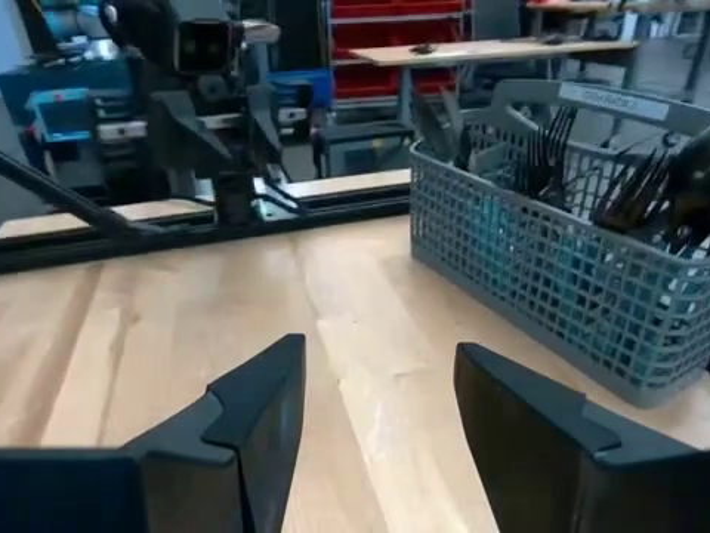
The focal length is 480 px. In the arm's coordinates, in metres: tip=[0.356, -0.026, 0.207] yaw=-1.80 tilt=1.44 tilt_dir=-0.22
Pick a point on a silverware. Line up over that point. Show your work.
Silverware: at (670, 169)
Going straight down, the gripper lands: below the image
Error right in the image ~ 0.202 m
Error up in the image ~ 0.214 m
Image right, in the arm's axes = (cos(yaw), sin(yaw)) = (cos(-1.80), sin(-1.80)) = (-0.227, -0.974)
Image up, in the arm's axes = (-sin(yaw), cos(yaw)) = (0.974, -0.227)
Move = error right * image right + error up * image up = 0.202 * (-0.227, -0.974) + 0.214 * (0.974, -0.227) = (0.163, -0.245) m
New position = tip + move = (0.356, -0.026) + (0.163, -0.245) = (0.519, -0.271) m
Distance to move = sqrt(0.163**2 + (-0.245)**2) = 0.294 m
Lined up before moving (within 0.02 m)? 0.294 >= 0.02, so no
